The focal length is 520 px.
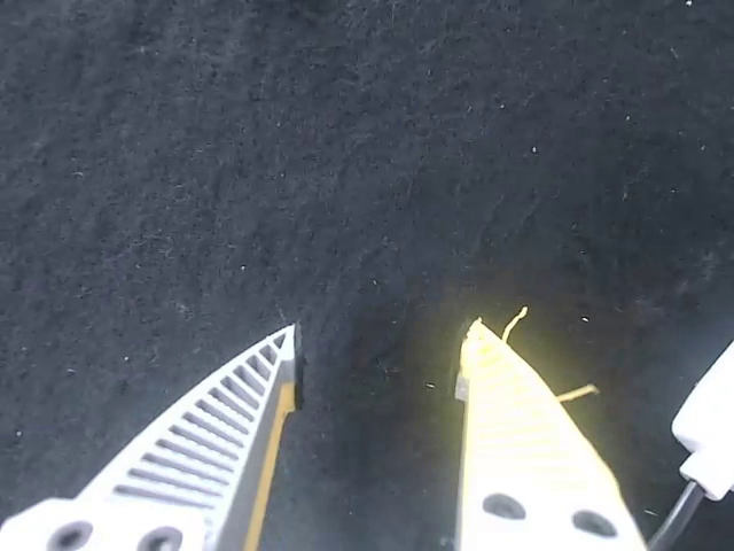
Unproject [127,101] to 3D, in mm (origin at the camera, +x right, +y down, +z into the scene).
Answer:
(-73, -54, 169)

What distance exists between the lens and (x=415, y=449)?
15.3 cm

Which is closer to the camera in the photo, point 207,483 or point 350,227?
point 207,483

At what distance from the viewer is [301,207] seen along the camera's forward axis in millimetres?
165

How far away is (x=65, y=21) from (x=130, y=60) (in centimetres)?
2.6

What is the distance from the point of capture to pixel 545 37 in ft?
0.576

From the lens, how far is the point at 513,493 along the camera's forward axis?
79mm

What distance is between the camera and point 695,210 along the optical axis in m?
0.168

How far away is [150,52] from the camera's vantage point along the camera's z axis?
17.2 cm

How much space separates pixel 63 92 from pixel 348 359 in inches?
4.93

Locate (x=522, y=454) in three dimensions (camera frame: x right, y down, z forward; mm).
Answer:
(28, 31, 87)

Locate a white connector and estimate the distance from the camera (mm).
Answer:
(710, 419), 151 mm

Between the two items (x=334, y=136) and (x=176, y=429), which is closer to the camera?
(x=176, y=429)

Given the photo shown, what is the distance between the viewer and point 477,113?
0.171 meters

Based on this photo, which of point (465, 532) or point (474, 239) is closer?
point (465, 532)

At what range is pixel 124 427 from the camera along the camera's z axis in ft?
0.503

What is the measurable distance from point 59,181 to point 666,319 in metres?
0.194

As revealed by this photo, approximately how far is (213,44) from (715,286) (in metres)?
0.178
